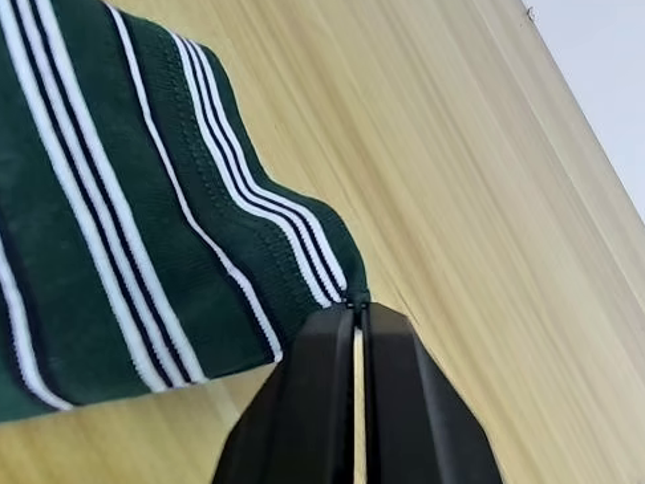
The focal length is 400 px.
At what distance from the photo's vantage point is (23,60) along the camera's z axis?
0.119 m

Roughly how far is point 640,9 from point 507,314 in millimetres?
465

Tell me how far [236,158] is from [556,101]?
1.657ft

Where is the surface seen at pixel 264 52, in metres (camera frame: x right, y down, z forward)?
(-0.026, -0.087, 0.198)

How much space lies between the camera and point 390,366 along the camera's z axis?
6.9 centimetres

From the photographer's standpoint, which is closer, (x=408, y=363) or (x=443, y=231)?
(x=408, y=363)

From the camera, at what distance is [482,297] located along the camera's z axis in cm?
22.2

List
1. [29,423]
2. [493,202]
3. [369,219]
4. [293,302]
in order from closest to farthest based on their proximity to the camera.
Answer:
[29,423] → [293,302] → [369,219] → [493,202]

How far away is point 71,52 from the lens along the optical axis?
130 millimetres

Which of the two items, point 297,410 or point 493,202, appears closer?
point 297,410

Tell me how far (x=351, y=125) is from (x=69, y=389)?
0.554ft

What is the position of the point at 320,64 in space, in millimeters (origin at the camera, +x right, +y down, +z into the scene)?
(0, -93, 221)

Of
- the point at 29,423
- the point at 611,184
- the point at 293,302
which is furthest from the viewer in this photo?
the point at 611,184

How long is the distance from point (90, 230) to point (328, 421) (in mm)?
88

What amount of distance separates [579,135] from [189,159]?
0.547 m

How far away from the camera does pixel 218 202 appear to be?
0.453 feet

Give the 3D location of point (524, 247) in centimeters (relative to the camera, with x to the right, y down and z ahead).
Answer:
(14.9, 0.4, 28.5)

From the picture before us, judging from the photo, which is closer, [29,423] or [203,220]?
[29,423]

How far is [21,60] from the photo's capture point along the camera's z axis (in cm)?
11.9

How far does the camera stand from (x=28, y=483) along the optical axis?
89 millimetres

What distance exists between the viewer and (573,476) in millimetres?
203

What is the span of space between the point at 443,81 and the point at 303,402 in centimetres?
30.7

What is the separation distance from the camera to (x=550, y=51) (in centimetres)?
53.6
